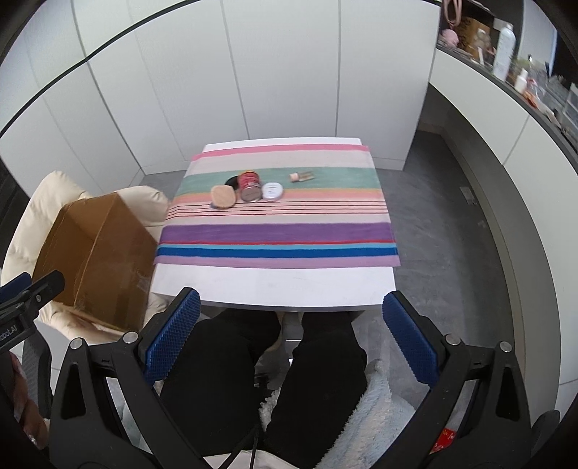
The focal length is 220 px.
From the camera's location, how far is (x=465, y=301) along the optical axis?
76.5 cm

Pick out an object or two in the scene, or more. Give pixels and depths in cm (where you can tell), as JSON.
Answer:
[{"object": "white round lid", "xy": [272, 191], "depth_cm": 55.6}, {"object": "open cardboard box", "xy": [97, 252]}, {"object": "striped cloth", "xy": [278, 237], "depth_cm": 49.6}, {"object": "red can", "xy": [250, 185], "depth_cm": 52.2}, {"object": "tan oval sponge", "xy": [223, 196], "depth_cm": 54.4}, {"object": "small bottle", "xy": [301, 176], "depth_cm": 59.6}]

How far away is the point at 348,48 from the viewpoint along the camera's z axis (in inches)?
27.10

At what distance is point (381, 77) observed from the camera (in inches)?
30.53

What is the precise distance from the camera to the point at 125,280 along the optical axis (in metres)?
0.395

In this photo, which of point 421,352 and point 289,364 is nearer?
point 421,352

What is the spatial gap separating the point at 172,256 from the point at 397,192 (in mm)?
1130

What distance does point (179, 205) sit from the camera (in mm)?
577

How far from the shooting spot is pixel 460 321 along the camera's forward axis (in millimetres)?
719

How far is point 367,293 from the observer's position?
0.412 m

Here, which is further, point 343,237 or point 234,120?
point 234,120

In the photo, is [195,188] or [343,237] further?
[195,188]

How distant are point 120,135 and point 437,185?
2087 mm

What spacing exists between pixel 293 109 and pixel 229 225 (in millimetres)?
753

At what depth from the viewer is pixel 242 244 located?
0.493 meters

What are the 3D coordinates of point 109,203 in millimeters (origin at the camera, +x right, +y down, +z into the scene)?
(-434, -59, 405)

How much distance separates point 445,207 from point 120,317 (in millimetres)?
1487

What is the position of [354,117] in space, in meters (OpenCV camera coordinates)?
(0.322, -0.552, 0.986)
